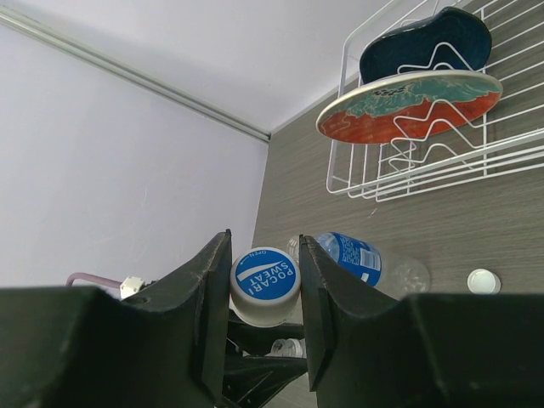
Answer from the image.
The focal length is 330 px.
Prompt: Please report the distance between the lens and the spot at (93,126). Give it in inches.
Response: 32.4in

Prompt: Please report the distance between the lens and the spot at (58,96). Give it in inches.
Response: 31.2in

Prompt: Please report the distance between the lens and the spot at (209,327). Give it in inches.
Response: 3.7in

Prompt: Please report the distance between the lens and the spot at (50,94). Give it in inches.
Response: 30.9in

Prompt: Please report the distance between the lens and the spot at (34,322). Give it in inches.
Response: 1.3in

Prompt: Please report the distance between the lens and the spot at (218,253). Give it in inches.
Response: 4.6in

